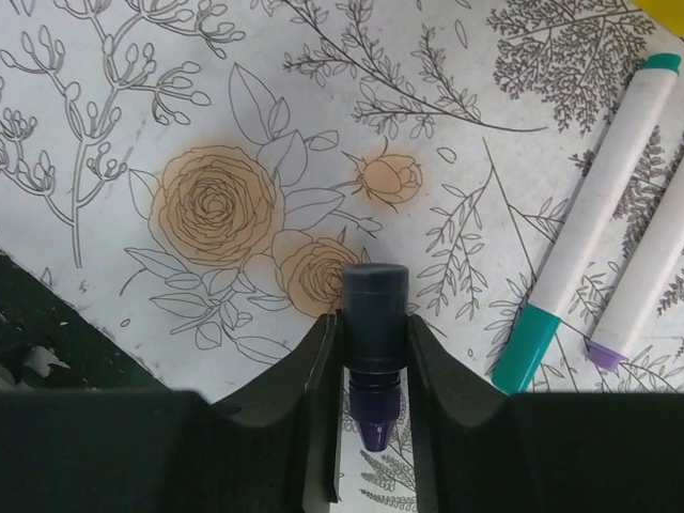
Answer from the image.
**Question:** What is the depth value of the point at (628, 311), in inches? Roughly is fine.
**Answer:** 6in.

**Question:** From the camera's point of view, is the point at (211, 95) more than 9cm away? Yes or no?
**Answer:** Yes.

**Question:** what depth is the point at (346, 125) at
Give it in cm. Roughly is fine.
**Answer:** 15cm.

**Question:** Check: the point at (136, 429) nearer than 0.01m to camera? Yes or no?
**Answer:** No.

